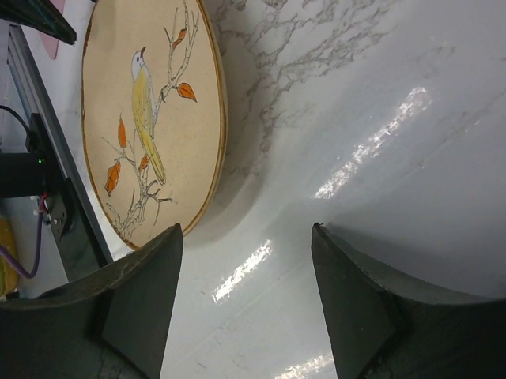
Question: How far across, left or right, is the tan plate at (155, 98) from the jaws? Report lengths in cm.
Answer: left 6.7 centimetres

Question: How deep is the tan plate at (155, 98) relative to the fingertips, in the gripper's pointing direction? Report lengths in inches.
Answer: 4.5 inches

